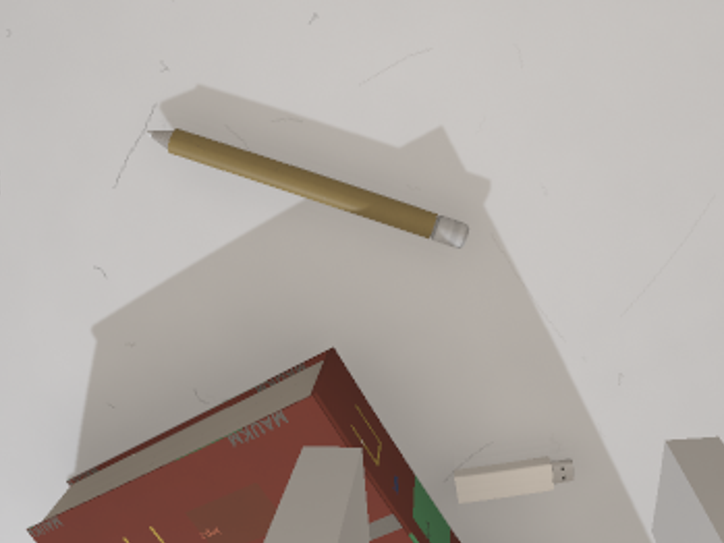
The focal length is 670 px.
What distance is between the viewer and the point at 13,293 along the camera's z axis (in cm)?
20.9

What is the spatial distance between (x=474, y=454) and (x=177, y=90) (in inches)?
5.68

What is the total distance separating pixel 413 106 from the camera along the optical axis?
0.180m

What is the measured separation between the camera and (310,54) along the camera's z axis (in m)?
0.179

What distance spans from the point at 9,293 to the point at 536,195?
0.175 meters

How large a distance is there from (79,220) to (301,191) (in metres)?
0.075

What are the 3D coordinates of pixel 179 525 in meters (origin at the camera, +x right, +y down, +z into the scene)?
(-0.056, 0.075, 0.187)

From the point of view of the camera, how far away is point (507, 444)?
0.670 feet

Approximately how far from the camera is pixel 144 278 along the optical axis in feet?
0.664

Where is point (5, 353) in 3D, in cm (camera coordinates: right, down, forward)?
(-12.9, 2.8, 21.6)

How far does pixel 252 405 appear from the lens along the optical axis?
0.650 feet

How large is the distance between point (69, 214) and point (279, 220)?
0.229 ft

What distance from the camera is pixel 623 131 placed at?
0.573 ft

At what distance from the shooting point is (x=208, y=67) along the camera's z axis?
0.183 m
